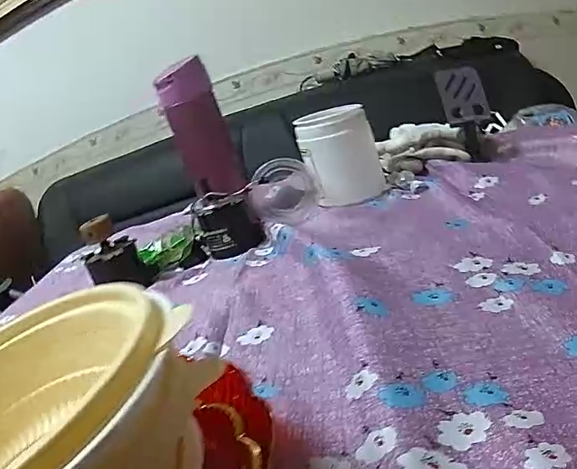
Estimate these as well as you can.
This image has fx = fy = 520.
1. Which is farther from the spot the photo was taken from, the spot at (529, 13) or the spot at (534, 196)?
The spot at (529, 13)
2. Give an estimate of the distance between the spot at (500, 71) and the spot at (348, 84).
1.6 feet
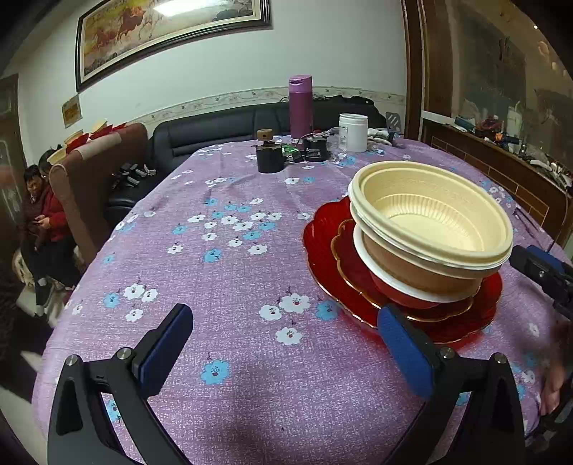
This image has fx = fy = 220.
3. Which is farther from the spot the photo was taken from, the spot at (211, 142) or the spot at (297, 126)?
The spot at (211, 142)
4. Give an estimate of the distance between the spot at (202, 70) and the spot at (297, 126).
4.8 feet
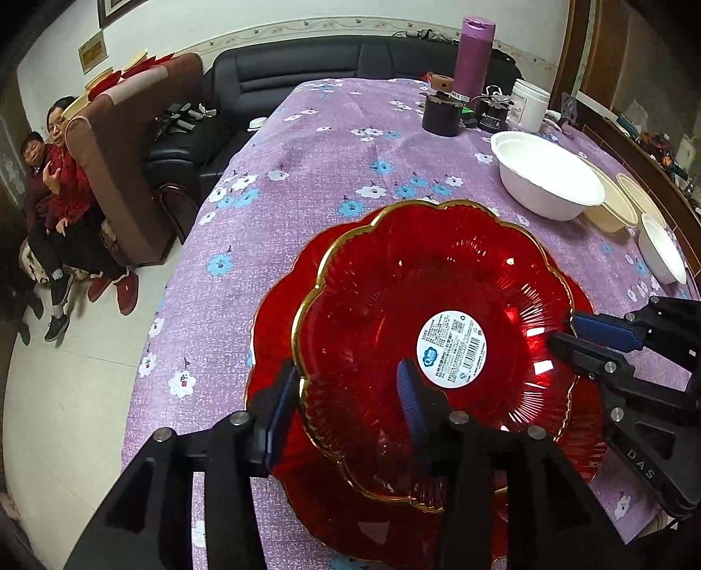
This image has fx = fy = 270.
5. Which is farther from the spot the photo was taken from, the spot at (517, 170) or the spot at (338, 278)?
The spot at (517, 170)
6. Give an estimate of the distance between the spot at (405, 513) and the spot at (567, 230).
1.1 feet
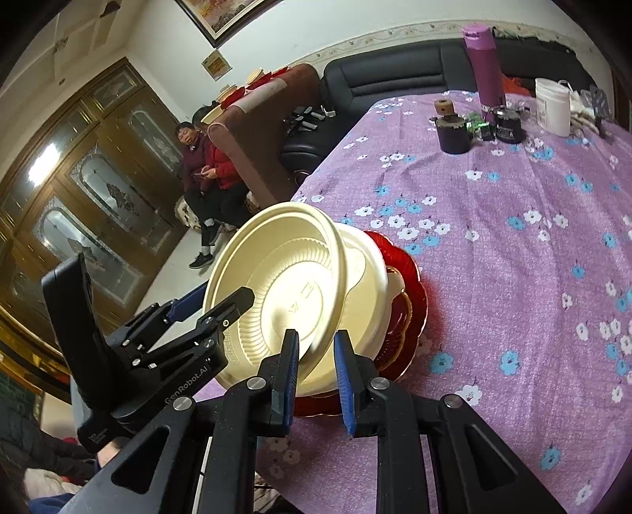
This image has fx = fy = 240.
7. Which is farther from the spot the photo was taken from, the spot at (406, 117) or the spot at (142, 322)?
The spot at (406, 117)
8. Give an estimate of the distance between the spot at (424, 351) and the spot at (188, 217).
8.8 feet
